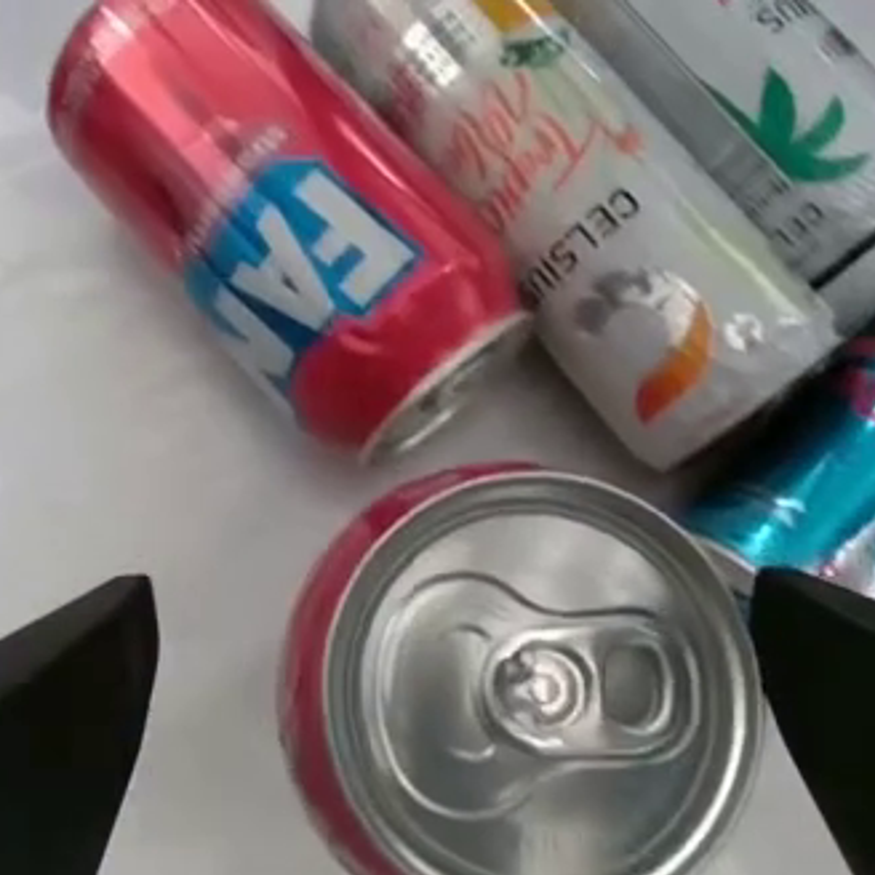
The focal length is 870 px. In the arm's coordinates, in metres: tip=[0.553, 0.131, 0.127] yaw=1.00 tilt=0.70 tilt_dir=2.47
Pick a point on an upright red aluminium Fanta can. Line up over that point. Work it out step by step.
Upright red aluminium Fanta can: at (526, 700)
Spot straight below the gripper: (450, 629)
Error right in the picture ≈ 0.010 m
Error up in the picture ≈ -0.009 m
Picture right, in the arm's axes = (cos(yaw), sin(yaw)) = (cos(1.00), sin(1.00)) = (0.540, 0.841)
Picture up, in the arm's axes = (-sin(yaw), cos(yaw)) = (-0.841, 0.540)
Move = error right · picture right + error up · picture up = 0.010 · (0.540, 0.841) + (-0.009) · (-0.841, 0.540) = (0.013, 0.004) m
Goal = tip + move = (0.553, 0.131) + (0.013, 0.004) = (0.566, 0.135) m
Distance to move = √(0.013² + 0.004²) = 0.014 m
Lined up before the move (within 0.02 m)? 0.014 < 0.02, so yes
